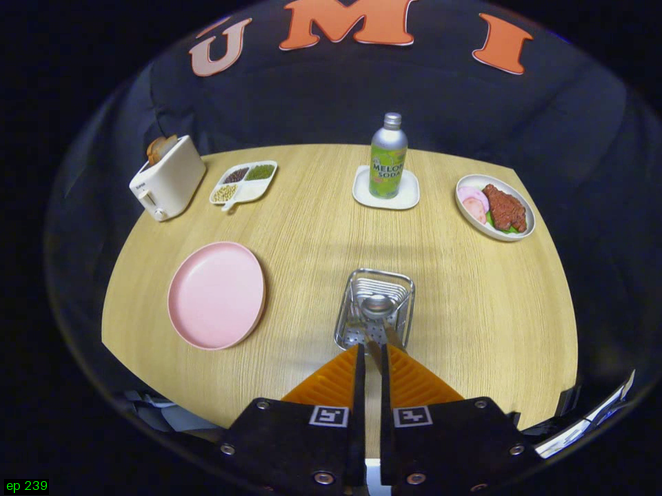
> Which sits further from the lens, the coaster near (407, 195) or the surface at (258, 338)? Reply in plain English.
Probably the coaster near (407, 195).
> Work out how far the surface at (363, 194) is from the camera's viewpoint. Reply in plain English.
45.4 cm or so.
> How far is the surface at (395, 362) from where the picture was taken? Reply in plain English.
Looks like 11.0 cm.
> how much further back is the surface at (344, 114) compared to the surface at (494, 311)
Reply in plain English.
Just about 28.9 cm.
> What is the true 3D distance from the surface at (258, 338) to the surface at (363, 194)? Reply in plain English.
Around 36.6 cm.
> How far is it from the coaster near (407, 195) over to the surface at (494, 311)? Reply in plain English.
Roughly 30.6 cm.
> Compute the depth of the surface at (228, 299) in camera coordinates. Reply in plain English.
It's roughly 34.6 cm from the lens.
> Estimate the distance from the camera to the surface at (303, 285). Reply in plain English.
Looks like 35.2 cm.
